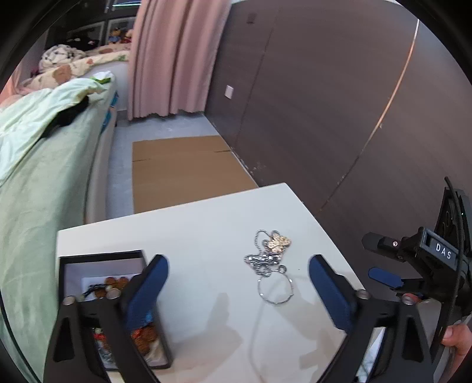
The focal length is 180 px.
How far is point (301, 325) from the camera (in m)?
0.190
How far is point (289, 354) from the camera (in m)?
0.161
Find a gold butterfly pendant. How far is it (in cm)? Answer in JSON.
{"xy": [277, 244], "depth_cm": 26.5}
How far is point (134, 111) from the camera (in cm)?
116.3
